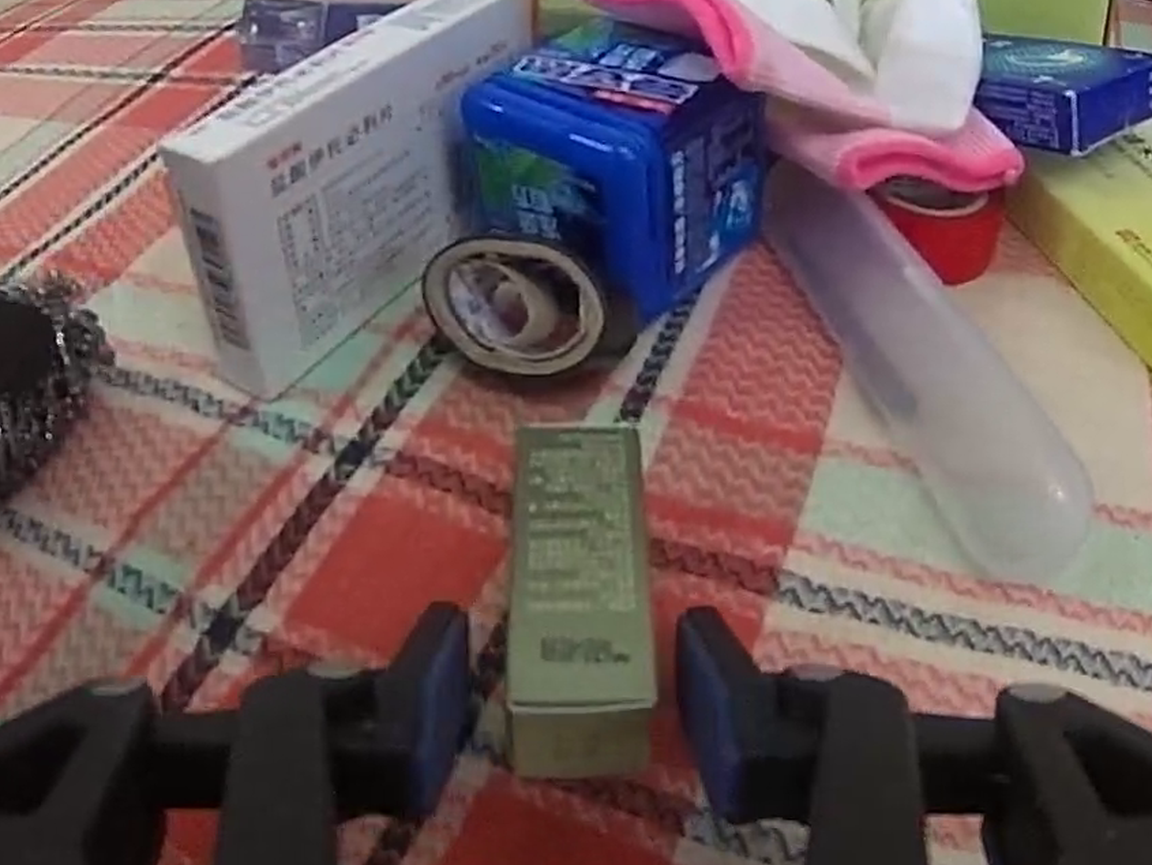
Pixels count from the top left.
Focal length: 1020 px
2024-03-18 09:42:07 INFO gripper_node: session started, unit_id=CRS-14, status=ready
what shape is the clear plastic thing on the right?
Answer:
it's long and narrow with a rounded end.
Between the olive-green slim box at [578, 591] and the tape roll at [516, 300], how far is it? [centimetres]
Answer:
10.2
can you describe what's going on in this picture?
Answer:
a black two-fingered gripper is reaching toward a little box on a red plaid cloth. behind it there's a clutter of things, including a white box, a blue container, rolls of tape and some pink and white fabric.
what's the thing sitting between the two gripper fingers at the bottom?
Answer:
it's a small slim green box with printing on it.
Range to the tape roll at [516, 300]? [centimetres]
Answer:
23.0
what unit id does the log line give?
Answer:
the unit id is CRS-14.
